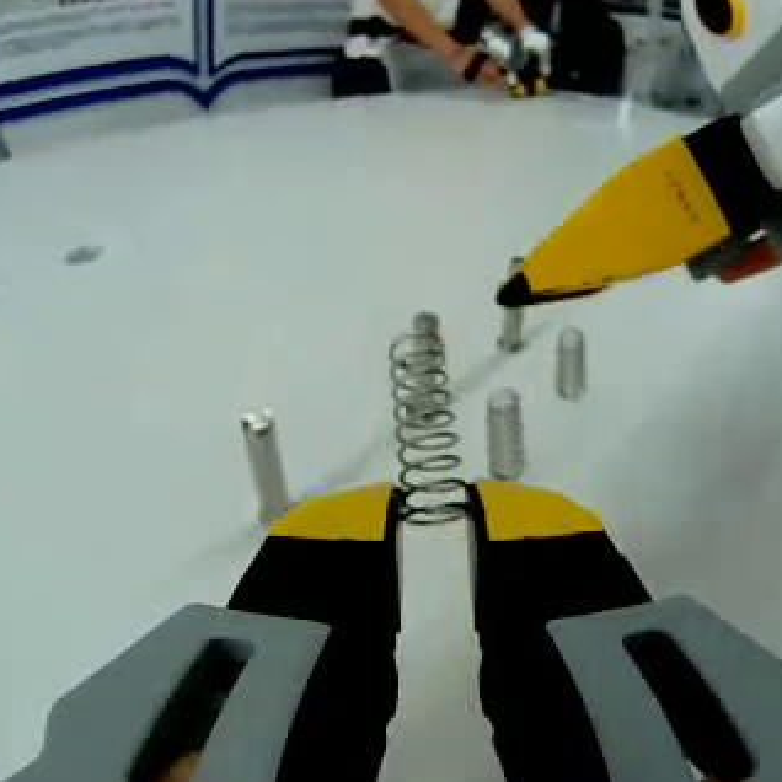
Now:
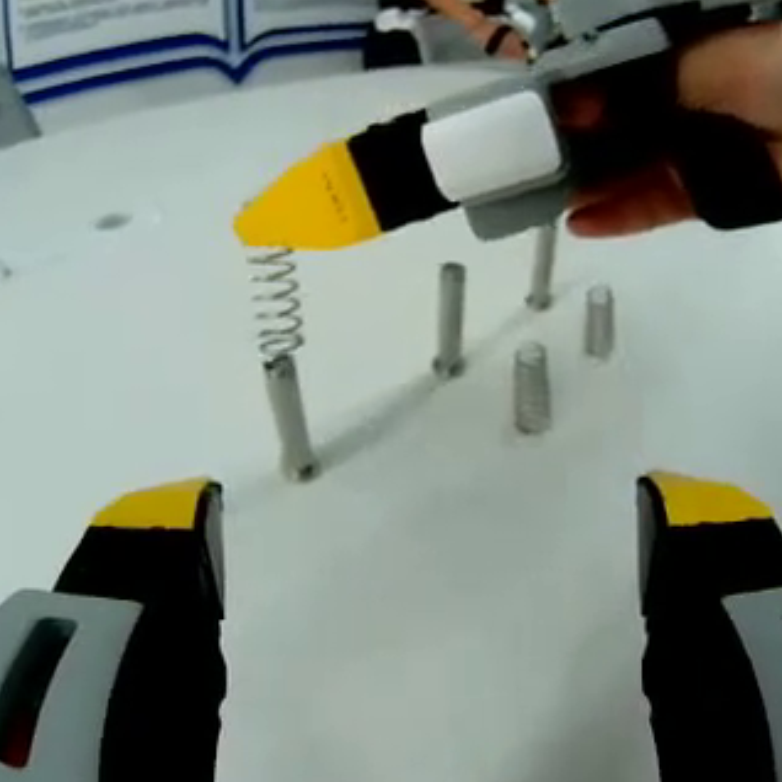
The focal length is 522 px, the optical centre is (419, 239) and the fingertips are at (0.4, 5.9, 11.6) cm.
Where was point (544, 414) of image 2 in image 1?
[518, 459]
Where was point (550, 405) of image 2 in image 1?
[524, 450]
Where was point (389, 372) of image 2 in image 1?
[362, 424]
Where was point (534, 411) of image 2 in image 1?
[508, 458]
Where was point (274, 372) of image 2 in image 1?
[252, 429]
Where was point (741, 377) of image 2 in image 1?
[709, 417]
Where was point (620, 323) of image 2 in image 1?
[591, 365]
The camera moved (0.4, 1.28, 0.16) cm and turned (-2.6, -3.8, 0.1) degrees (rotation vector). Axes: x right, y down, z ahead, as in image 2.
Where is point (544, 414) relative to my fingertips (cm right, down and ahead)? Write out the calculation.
Same point in image 1: (518, 459)
Lens distortion: too large to triangulate
Depth ≈ 21.9 cm
Right of the camera ≈ 5.6 cm
Down from the camera ≈ 7.8 cm
Offset = (right, down, depth) - fingertips = (5.6, 7.8, 21.9) - (0.4, 5.9, 11.6) = (5.2, 1.9, 10.3) cm
Would closing now pinch that exact spot? no
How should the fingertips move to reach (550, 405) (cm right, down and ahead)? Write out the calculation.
Same point in image 1: (524, 450)
Lens distortion: too large to triangulate
Depth ≈ 23.2 cm
Right of the camera ≈ 6.2 cm
Down from the camera ≈ 7.9 cm
Offset = (right, down, depth) - fingertips = (6.2, 7.9, 23.2) - (0.4, 5.9, 11.6) = (5.8, 2.0, 11.6) cm
Would closing now pinch that exact spot? no
